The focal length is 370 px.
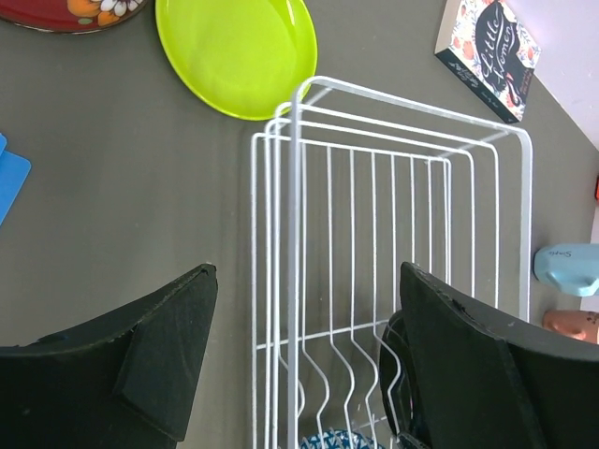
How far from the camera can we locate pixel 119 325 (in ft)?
0.281

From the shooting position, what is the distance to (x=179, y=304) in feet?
0.354

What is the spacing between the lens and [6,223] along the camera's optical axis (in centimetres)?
24.5

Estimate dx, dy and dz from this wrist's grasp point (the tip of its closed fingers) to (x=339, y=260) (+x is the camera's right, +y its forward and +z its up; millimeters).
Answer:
(37, 248, -19)

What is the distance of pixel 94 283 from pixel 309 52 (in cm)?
28.2

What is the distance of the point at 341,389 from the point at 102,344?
374 mm

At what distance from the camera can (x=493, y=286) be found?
568 mm

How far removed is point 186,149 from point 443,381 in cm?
27.3

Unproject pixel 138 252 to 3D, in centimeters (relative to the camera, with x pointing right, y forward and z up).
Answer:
(-13.2, 29.0, -2.1)

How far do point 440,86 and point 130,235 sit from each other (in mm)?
428

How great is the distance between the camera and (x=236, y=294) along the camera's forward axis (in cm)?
33.4

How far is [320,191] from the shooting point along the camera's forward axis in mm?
383

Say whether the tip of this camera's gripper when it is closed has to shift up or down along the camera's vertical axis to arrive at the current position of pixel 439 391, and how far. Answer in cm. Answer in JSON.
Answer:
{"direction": "down", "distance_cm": 2.8}

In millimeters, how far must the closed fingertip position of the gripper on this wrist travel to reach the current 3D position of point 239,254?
196

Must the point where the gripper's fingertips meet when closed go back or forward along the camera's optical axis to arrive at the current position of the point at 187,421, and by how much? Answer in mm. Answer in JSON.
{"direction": "back", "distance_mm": 33}

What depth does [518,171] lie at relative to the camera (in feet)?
1.994

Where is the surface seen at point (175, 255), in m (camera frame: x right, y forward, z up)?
(-0.108, 0.305, -0.026)

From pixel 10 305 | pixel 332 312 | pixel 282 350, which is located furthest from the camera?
pixel 332 312

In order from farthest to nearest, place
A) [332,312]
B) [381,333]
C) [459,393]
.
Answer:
1. [381,333]
2. [332,312]
3. [459,393]

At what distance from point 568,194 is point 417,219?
1.481 ft

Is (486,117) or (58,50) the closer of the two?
(58,50)

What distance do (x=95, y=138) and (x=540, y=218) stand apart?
27.34 inches

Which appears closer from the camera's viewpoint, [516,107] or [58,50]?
[58,50]

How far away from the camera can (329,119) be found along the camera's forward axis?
389 millimetres

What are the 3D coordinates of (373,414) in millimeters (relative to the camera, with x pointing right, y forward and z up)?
(82, 427, -223)

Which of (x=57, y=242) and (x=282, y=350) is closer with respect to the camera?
(x=57, y=242)

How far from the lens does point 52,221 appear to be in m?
0.259
